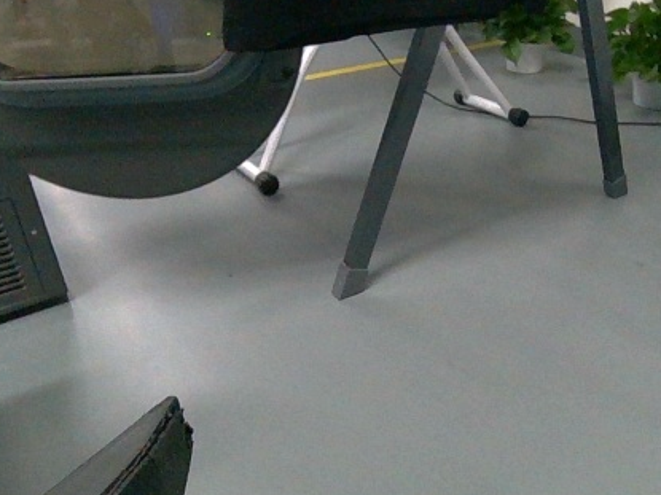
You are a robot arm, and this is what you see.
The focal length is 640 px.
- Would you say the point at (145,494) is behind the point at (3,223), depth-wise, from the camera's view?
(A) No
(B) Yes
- (A)
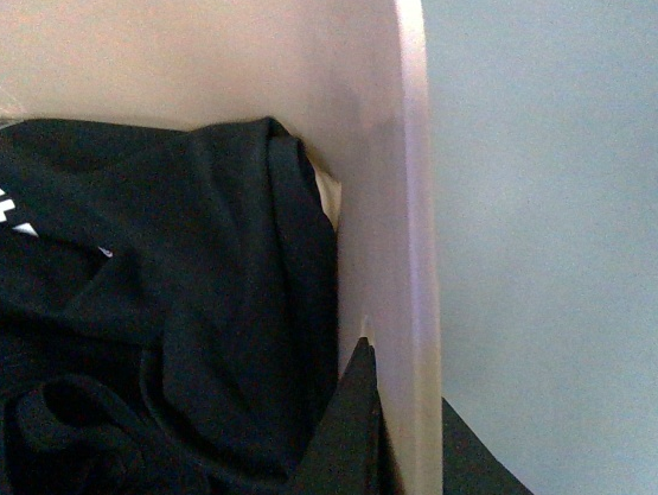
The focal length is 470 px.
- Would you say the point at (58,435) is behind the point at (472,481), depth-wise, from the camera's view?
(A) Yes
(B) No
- (A)
